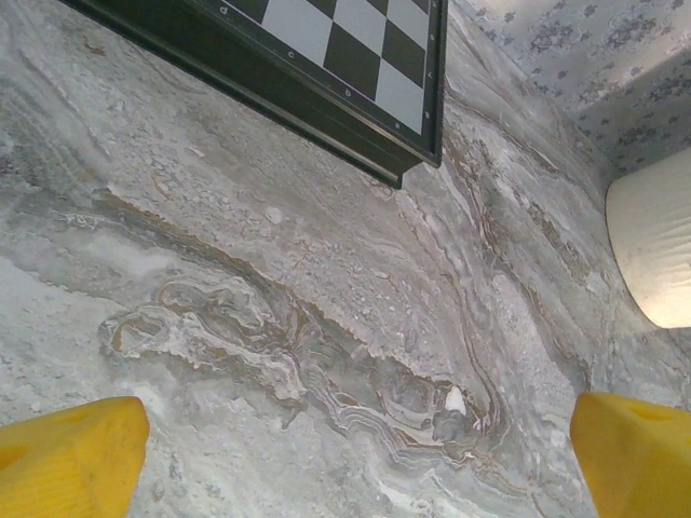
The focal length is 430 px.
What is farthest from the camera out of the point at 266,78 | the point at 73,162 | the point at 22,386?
the point at 266,78

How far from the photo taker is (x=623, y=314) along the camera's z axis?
508mm

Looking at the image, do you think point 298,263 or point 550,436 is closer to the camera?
point 298,263

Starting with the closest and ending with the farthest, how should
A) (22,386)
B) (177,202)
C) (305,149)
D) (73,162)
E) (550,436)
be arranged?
1. (22,386)
2. (73,162)
3. (177,202)
4. (305,149)
5. (550,436)

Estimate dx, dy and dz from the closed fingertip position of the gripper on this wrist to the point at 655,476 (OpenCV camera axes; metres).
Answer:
(0.048, 0.000, -0.025)

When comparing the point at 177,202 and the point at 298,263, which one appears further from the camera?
the point at 298,263

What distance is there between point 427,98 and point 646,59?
40.4 cm

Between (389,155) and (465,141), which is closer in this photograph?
(389,155)

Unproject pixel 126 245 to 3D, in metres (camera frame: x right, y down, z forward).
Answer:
(-0.103, -0.006, 0.194)

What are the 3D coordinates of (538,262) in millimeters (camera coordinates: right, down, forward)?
(184, 3, 415)

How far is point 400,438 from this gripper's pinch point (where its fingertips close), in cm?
18.4

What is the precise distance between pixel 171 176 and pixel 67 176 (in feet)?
0.148

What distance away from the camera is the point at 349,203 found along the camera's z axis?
0.931 ft

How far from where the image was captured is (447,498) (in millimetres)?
269

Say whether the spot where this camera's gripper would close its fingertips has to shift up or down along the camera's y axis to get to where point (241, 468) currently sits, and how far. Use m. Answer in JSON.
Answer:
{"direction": "down", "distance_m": 0.064}

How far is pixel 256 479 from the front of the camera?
7.90 inches

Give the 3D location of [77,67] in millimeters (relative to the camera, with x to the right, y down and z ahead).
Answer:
(-131, -92, 200)

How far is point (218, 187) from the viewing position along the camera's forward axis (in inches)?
9.02

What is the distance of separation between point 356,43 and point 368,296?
0.527 feet

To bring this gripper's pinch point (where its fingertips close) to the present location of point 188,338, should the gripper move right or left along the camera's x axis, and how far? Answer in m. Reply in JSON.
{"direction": "left", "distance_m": 0.078}

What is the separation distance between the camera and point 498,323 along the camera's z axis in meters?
0.350

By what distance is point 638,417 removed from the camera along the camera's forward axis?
76 millimetres

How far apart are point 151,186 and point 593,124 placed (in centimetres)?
63.5

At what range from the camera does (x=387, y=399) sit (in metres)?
0.260

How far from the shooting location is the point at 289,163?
262mm

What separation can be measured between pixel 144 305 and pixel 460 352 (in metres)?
0.218

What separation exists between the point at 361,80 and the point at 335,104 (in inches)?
1.28
